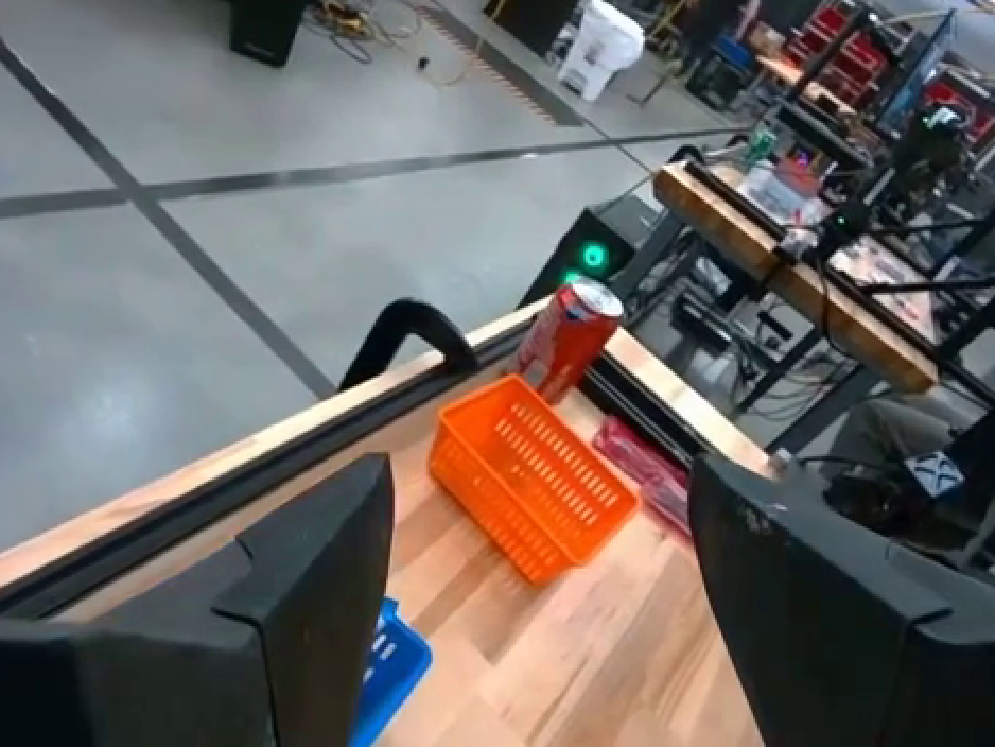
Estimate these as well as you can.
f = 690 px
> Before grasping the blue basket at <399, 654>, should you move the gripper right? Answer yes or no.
no
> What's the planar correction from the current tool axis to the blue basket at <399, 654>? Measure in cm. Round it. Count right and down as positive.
[-6, 21]
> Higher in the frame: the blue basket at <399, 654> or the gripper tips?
the gripper tips
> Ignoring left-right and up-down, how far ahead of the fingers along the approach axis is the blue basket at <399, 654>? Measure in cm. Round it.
20
